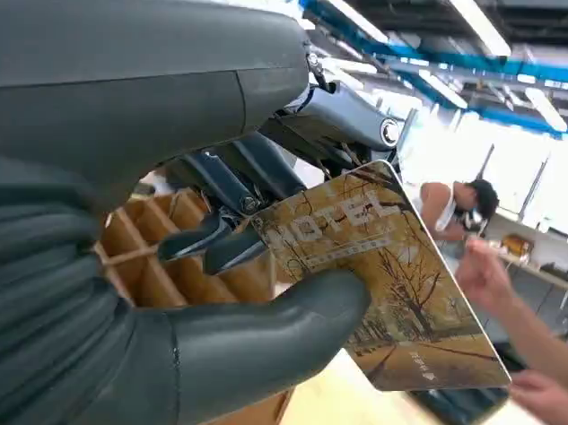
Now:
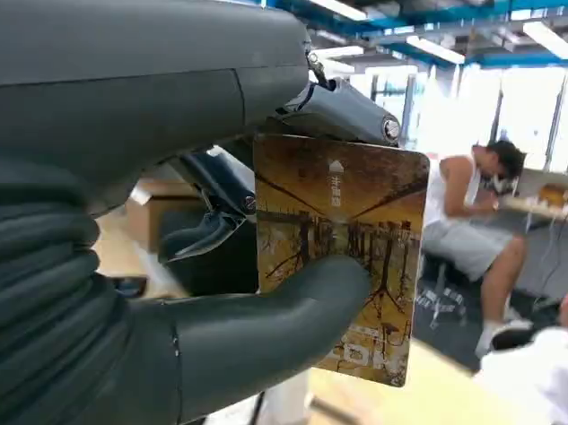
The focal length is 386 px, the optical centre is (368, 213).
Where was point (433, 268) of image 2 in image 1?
hidden
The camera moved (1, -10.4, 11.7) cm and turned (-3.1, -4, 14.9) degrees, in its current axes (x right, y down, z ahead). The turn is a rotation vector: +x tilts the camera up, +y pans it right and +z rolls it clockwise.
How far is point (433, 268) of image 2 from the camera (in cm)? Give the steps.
In image 1: hidden, so can't triangulate
Depth ≈ 241.9 cm
